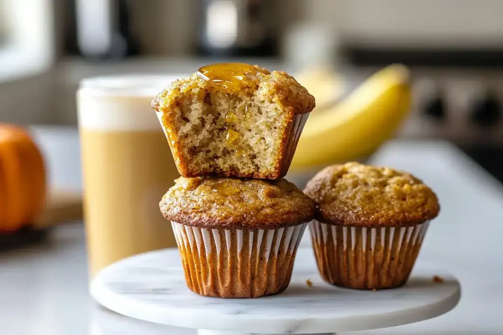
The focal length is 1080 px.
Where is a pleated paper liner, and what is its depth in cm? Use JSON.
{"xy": [237, 259], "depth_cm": 49.2}
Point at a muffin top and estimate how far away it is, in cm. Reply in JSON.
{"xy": [239, 87], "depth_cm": 47.3}
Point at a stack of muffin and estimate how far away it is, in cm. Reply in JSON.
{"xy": [269, 208], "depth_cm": 47.7}
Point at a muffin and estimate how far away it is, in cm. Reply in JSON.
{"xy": [233, 120], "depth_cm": 48.0}
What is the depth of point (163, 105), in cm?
47.6
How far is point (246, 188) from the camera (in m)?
0.48
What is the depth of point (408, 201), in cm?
51.2
